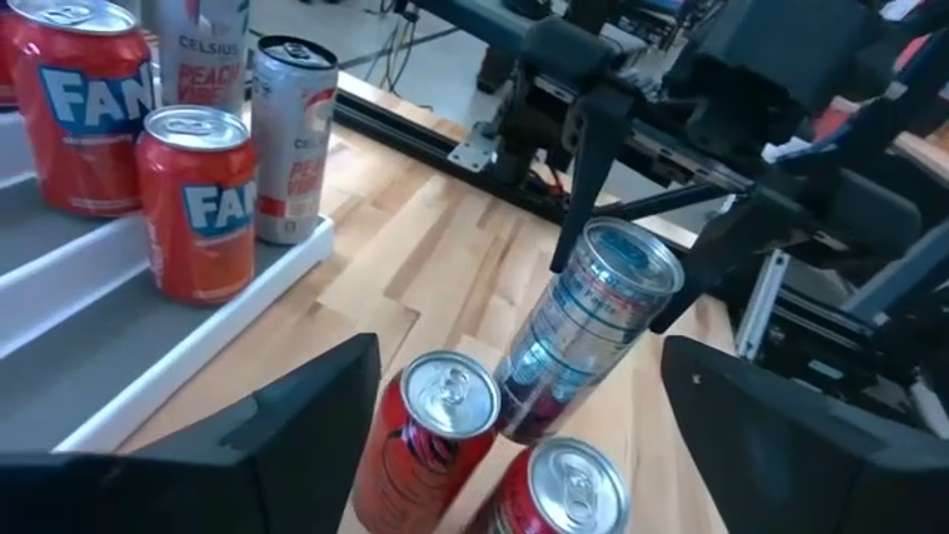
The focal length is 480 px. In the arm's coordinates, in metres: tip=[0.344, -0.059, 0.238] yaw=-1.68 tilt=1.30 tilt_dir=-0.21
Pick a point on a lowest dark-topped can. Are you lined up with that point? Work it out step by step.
Lowest dark-topped can: at (620, 279)
Where the gripper would land, going straight down: below the image
Offset right in the image: about 0.061 m
Offset up in the image: about 0.084 m
Image right, in the arm's axes = (cos(yaw), sin(yaw)) = (cos(-1.68), sin(-1.68)) = (-0.109, -0.994)
Image up, in the arm's axes = (-sin(yaw), cos(yaw)) = (0.994, -0.109)
Move = offset right * image right + offset up * image up = 0.061 * (-0.109, -0.994) + 0.084 * (0.994, -0.109) = (0.077, -0.070) m
Goal = tip + move = (0.344, -0.059) + (0.077, -0.070) = (0.421, -0.129) m
Distance to move = sqrt(0.077^2 + (-0.070)^2) = 0.104 m
Lined up (within 0.02 m)? 0.104 >= 0.02, so no
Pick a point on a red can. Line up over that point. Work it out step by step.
Red can: at (80, 57)
Where the gripper would land, going straight down: below the image
Offset right in the image: about -0.214 m
Offset up in the image: about 0.191 m
Image right, in the arm's axes = (cos(yaw), sin(yaw)) = (cos(-1.68), sin(-1.68)) = (-0.109, -0.994)
Image up, in the arm's axes = (-sin(yaw), cos(yaw)) = (0.994, -0.109)
Move = offset right * image right + offset up * image up = -0.214 * (-0.109, -0.994) + 0.191 * (0.994, -0.109) = (0.213, 0.192) m
Goal = tip + move = (0.344, -0.059) + (0.213, 0.192) = (0.557, 0.133) m
Distance to move = sqrt(0.213^2 + 0.192^2) = 0.287 m
Lined up before the move (within 0.02 m)? 0.287 >= 0.02, so no
